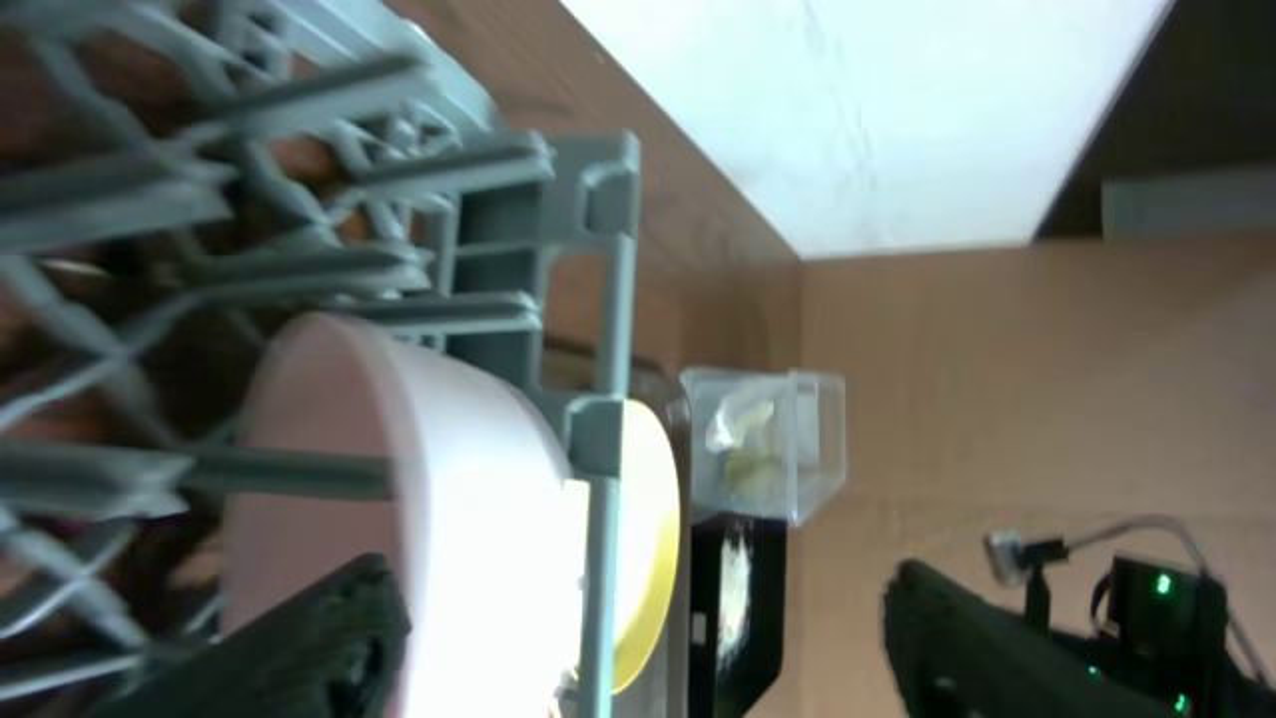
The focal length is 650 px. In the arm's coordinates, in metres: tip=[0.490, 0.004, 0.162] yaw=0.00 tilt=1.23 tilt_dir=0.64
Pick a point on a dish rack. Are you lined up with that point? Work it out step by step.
Dish rack: at (413, 228)
Where the gripper would land, going straight down: (59, 527)
Error right in the image ≈ 0.111 m
Error up in the image ≈ 0.112 m
Image right, in the arm's axes = (cos(yaw), sin(yaw)) = (cos(0.00), sin(0.00)) = (1.000, 0.000)
Image up, in the arm's axes = (-sin(yaw), cos(yaw)) = (0.000, 1.000)
Move = error right · image right + error up · image up = 0.111 · (1.000, 0.000) + 0.112 · (0.000, 1.000) = (0.111, 0.112) m
Target = tip + move = (0.490, 0.004) + (0.111, 0.112) = (0.601, 0.116) m
Length of the move = √(0.111² + 0.112²) = 0.158 m
Lined up (within 0.02 m)? 0.158 ≥ 0.02, so no
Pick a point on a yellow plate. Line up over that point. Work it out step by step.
Yellow plate: at (648, 469)
Where the gripper would land, going straight down: (59, 527)
Error right in the image ≈ 0.349 m
Error up in the image ≈ 0.008 m
Image right, in the arm's axes = (cos(yaw), sin(yaw)) = (cos(0.00), sin(0.00)) = (1.000, 0.000)
Image up, in the arm's axes = (-sin(yaw), cos(yaw)) = (0.000, 1.000)
Move = error right · image right + error up · image up = 0.349 · (1.000, 0.000) + 0.008 · (0.000, 1.000) = (0.349, 0.008) m
Target = tip + move = (0.490, 0.004) + (0.349, 0.008) = (0.839, 0.012) m
Length of the move = √(0.349² + 0.008²) = 0.349 m
Already lined up (within 0.02 m)? 0.349 ≥ 0.02, so no
